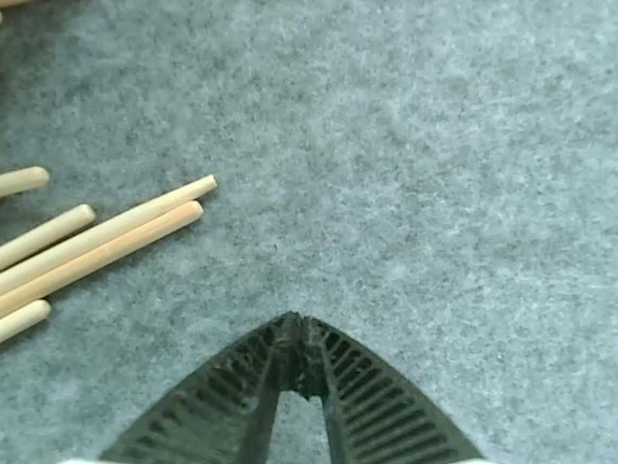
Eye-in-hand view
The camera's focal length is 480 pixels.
The z-distance from the camera to point column 1, row 46 is 158mm.
The z-distance from the camera to point column 617, row 353 is 132mm.
The z-distance from the camera to point column 598, row 211 is 138mm.
The z-distance from the camera to point column 468, row 341 is 135mm.
The z-distance from the camera to point column 356, row 228 is 142mm.
The z-distance from the camera to point column 469, row 229 is 140mm.
